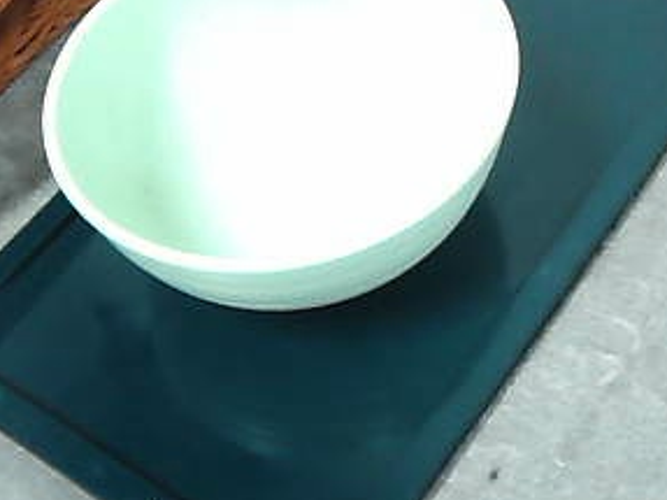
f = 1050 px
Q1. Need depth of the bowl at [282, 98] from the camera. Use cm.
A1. 35 cm

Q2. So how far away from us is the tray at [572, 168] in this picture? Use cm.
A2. 34 cm

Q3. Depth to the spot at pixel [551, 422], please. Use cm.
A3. 29 cm

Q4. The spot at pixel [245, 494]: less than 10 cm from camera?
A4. no

